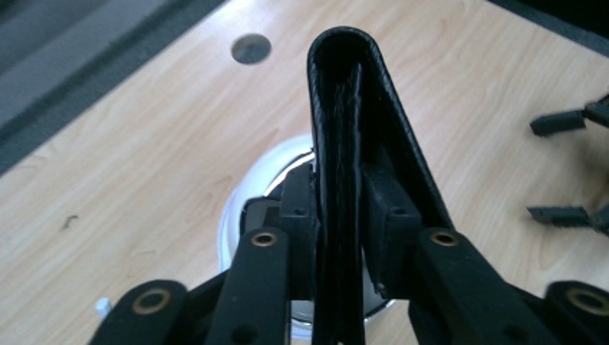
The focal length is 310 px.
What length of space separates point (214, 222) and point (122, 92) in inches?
7.79

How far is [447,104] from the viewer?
0.339 meters

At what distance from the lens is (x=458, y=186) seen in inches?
11.95

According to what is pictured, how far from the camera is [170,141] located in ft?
1.095

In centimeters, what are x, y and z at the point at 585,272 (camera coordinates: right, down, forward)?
(24.4, 8.7, 26.9)

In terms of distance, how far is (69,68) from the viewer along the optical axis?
44.38 inches

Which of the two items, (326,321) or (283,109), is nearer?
(326,321)

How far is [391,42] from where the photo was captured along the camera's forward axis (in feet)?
1.229

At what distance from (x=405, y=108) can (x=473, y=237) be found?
0.147 m

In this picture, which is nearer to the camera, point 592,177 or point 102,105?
point 592,177

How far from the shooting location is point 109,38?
1.175m

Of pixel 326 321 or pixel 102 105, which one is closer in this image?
pixel 326 321

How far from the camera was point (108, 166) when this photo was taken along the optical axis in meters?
0.326

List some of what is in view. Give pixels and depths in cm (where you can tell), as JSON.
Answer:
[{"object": "grommet", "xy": [252, 48], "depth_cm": 37.9}, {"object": "dish", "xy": [237, 209], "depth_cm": 19.1}, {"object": "wallet", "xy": [345, 108]}]

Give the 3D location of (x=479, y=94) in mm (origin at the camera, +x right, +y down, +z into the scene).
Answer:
(193, -87, 343)

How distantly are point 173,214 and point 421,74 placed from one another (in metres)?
0.308

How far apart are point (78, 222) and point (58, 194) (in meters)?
0.041

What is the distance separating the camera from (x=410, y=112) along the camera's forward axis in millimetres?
337
